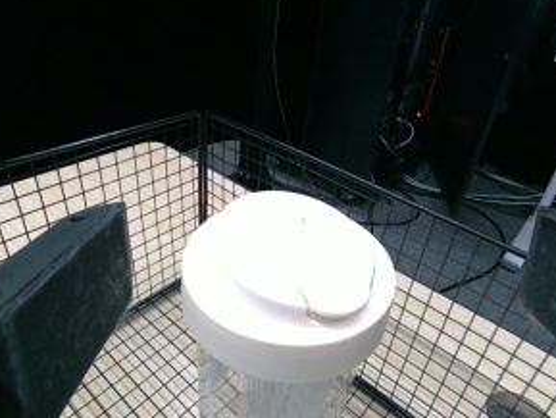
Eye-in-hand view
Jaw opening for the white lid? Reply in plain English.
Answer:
Somewhere near 0.078 metres.
